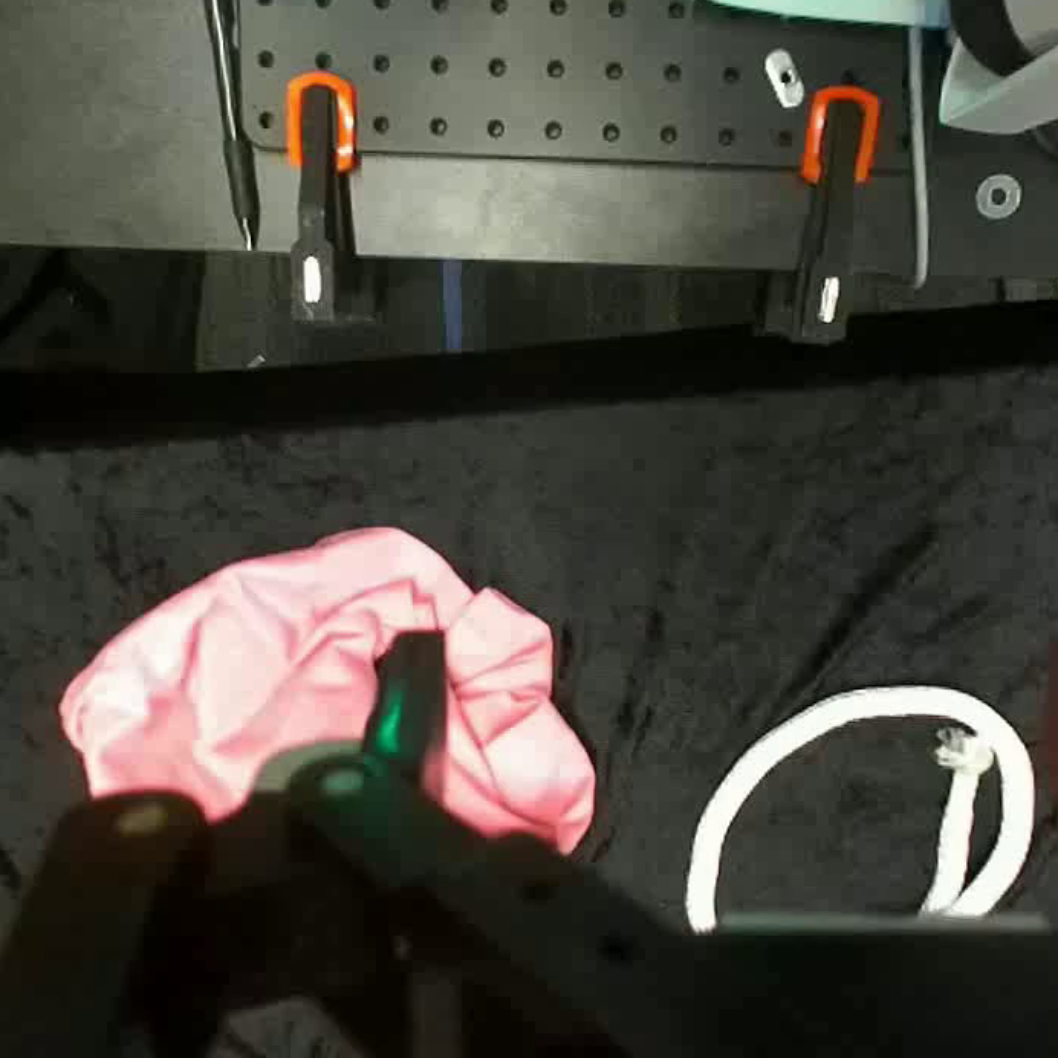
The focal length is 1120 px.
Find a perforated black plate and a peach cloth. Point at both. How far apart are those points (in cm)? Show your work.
Perforated black plate: pixel (558, 58), depth ≈ 48.8 cm
Peach cloth: pixel (233, 681), depth ≈ 54.0 cm
Difference across the image ≈ 31.9 cm
Depth difference = 54.0 − 48.8 = 5.2 cm
Straight-line distance = √(difference across the image² + depth difference²) = √(31.9² + 5.2²) = 32.3 cm
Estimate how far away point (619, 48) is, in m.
0.485
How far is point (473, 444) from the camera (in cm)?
53.5
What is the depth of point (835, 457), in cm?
52.9
